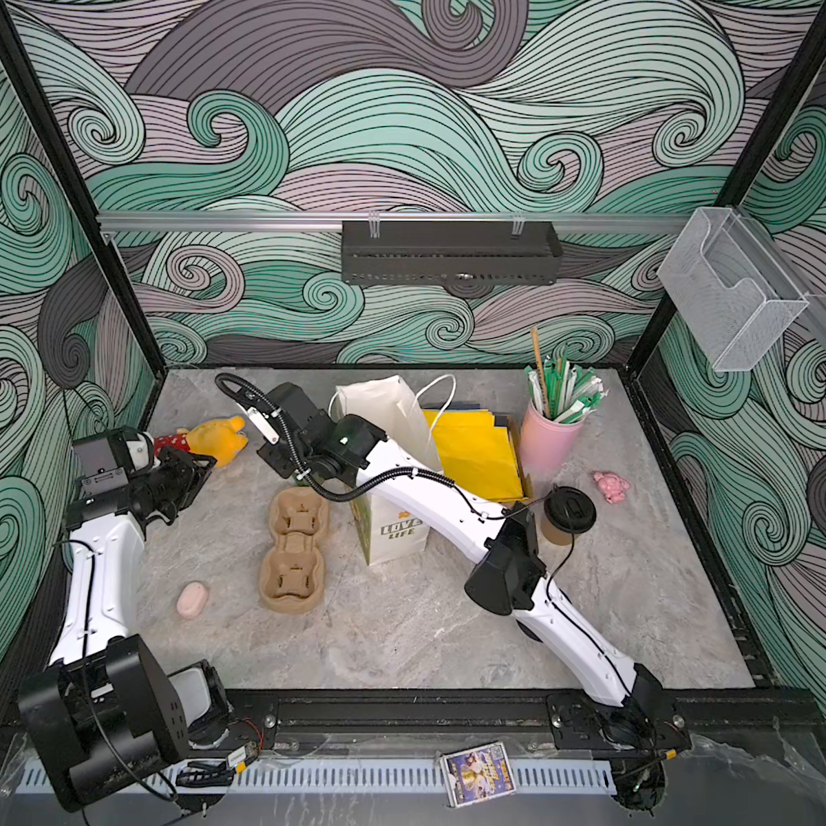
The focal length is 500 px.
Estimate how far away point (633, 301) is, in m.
1.135
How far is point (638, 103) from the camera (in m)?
0.832
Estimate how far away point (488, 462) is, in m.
1.024
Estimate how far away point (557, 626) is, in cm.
61.9
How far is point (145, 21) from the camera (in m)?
0.747
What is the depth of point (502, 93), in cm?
81.8
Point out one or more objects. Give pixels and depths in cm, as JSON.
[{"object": "wrapped straws bundle", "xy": [564, 392], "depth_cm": 96.3}, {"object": "small pink toy", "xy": [613, 487], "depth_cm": 97.4}, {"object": "pink straw holder cup", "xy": [547, 445], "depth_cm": 101.6}, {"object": "small picture card", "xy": [481, 772], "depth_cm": 69.3}]
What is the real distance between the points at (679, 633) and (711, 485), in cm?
32.5
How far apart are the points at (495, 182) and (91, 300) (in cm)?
81.6
